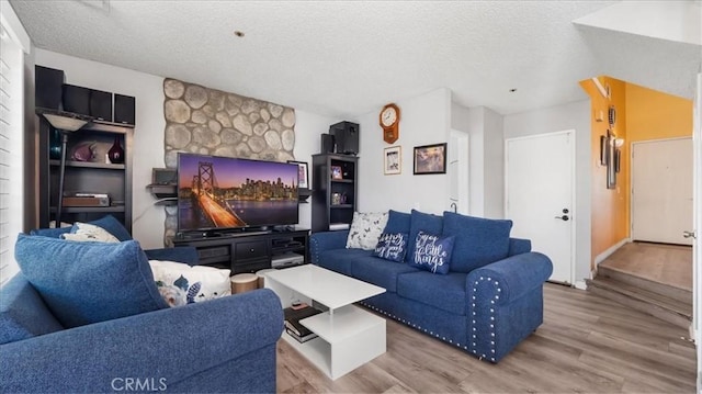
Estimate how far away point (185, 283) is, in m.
1.250
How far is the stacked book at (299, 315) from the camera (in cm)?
221.9
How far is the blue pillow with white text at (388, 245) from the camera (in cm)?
300.4
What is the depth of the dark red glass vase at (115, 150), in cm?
275.4
